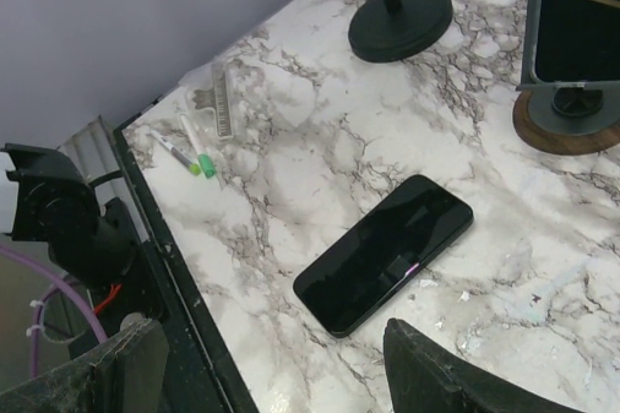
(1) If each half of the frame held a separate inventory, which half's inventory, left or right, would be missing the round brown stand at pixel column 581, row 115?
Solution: left
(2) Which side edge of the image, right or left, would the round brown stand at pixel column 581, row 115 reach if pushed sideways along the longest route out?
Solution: left
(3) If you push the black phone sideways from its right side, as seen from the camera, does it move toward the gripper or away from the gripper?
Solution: toward the gripper
